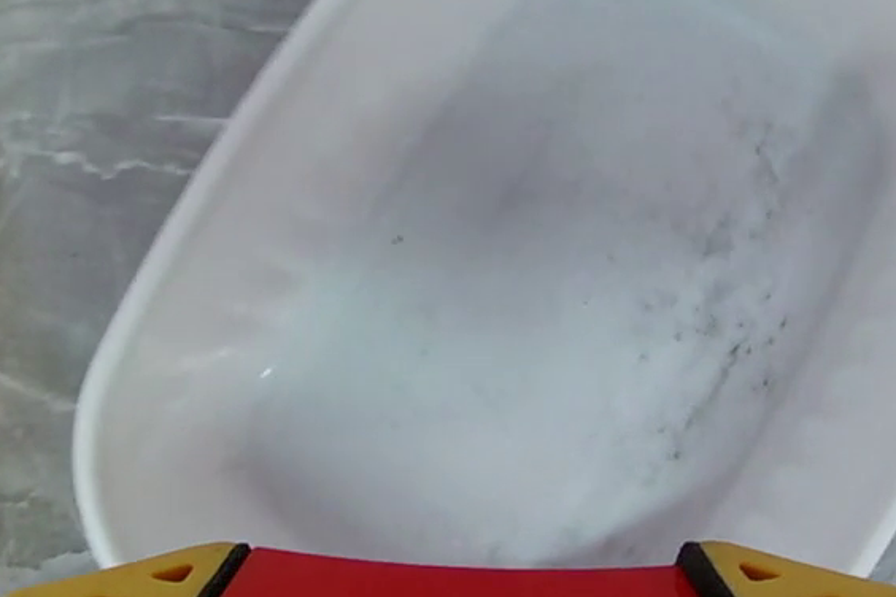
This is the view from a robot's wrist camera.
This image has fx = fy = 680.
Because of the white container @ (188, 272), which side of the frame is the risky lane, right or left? Left
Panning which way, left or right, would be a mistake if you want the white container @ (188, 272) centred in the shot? Right
